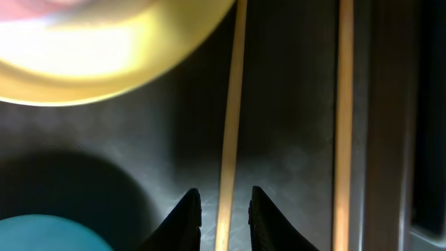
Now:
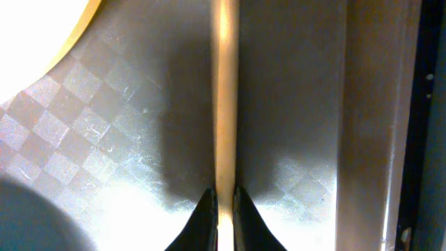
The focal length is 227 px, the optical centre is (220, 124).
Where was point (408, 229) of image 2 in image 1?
[415, 205]
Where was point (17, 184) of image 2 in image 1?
[106, 162]
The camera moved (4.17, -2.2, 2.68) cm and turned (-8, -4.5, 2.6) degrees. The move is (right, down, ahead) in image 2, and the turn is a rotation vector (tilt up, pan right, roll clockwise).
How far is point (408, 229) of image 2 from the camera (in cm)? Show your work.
In image 1: (415, 205)
Lens distortion: small
Without the rotation = (415, 205) rotated by (8, 4.5, -2.6) degrees = (443, 166)
Parallax in y = 166 - 229 = -63 px
Pixels from centre = 166 - 124 = 42 px
Depth = (focal length * move down - pixels from centre * move ahead) / parallax = (227 * (-2.2) - 42 * 2.68) / (-63) = (-499.4 - 112.56) / (-63) = -611.96 / (-63) = 9.7 cm
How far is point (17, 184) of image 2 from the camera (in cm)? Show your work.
In image 1: (106, 162)
Lens distortion: small
Without the rotation = (106, 162) rotated by (8, 4.5, -2.6) degrees = (130, 134)
Parallax in x = 130 - 17 = 113 px
Pixels from centre = 130 - 220 = -90 px
Depth = (focal length * move right - pixels from centre * move ahead) / parallax = (227 * 4.17 - (-90) * 2.68) / 113 = (946.59 - (-241.2)) / 113 = 1187.79 / 113 = 10.5 cm
